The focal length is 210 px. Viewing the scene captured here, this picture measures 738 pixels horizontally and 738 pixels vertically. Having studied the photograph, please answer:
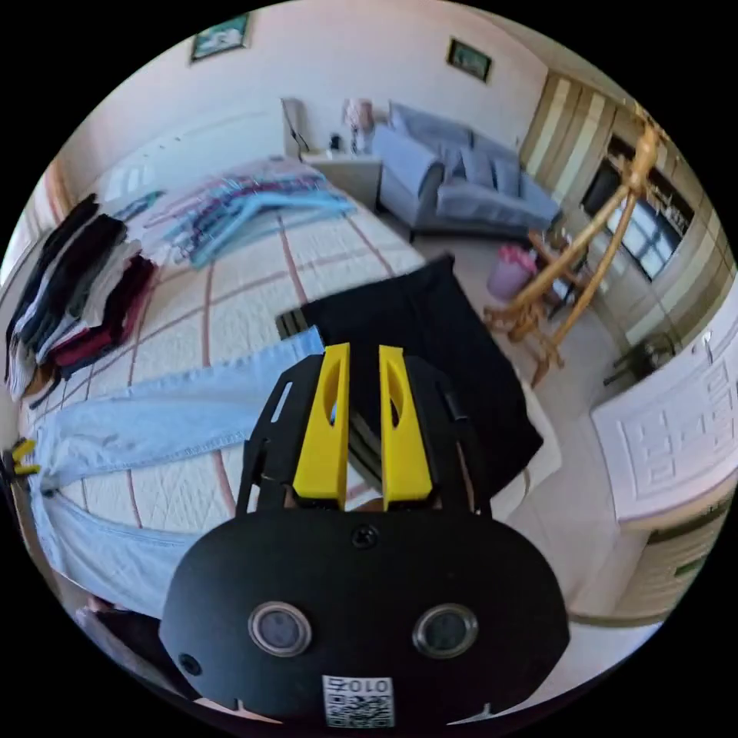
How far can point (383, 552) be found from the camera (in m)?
0.04

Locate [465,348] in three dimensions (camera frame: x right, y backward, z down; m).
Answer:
(0.147, -0.314, -0.045)

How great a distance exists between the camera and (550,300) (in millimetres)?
1245

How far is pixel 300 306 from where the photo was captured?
0.34m

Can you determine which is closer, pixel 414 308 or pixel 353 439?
pixel 353 439

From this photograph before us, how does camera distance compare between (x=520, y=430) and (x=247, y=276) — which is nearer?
(x=520, y=430)

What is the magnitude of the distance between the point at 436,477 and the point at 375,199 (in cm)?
209.4

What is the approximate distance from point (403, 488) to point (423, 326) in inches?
11.97

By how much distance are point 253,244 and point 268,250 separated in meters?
0.07

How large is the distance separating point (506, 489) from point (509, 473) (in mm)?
39

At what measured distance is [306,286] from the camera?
0.38 metres

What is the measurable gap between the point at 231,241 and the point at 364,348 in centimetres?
50.8

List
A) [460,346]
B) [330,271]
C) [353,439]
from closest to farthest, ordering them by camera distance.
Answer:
[353,439] → [460,346] → [330,271]

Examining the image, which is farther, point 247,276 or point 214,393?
point 247,276

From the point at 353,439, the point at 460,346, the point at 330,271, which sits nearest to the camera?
the point at 353,439

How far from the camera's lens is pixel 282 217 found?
0.50 m

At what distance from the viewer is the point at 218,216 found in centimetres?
43.7

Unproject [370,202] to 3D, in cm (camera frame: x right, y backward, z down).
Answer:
(-0.4, -148.7, -149.8)

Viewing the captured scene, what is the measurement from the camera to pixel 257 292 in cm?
36.6

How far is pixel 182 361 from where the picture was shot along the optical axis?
0.29 metres

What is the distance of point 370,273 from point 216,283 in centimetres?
33.8

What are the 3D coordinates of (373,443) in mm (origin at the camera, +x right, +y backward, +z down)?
(3, -240, 75)

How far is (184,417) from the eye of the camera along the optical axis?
251 millimetres
